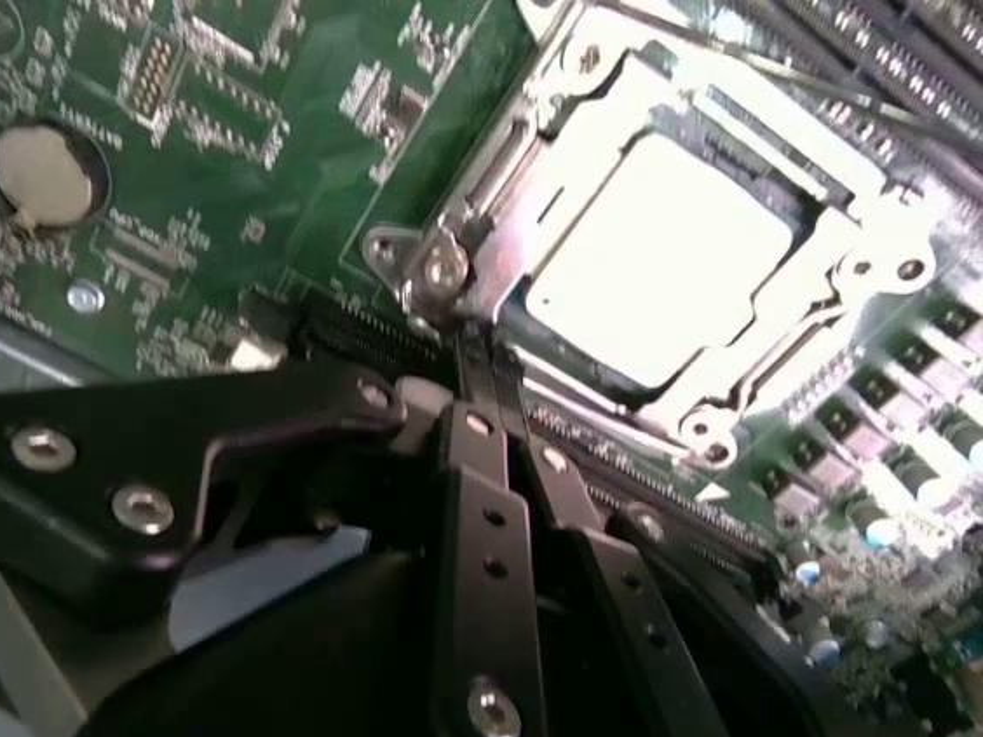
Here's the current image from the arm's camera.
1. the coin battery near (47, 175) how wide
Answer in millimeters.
Best guess: 22 millimeters.
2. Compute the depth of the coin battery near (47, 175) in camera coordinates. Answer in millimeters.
Roughly 137 millimeters.
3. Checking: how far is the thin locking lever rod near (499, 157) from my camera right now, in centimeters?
Maybe 13.0 centimeters.
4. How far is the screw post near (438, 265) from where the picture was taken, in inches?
5.6 inches or so.
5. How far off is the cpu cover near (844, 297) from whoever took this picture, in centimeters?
The camera is 14.1 centimeters from the cpu cover near (844, 297).
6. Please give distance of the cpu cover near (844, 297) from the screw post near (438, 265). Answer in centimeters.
Straight line: 8.4 centimeters.
